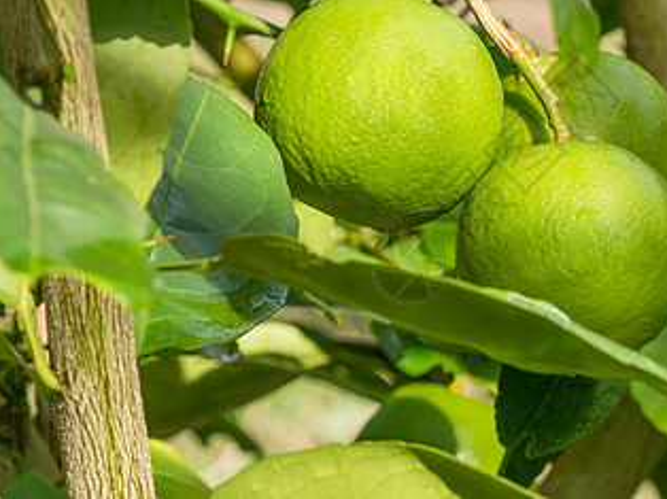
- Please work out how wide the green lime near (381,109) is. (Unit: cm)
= 5.0
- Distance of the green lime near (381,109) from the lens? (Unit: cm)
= 36.4
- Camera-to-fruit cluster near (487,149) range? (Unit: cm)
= 38.6
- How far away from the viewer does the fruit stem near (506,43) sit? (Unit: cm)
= 38.5
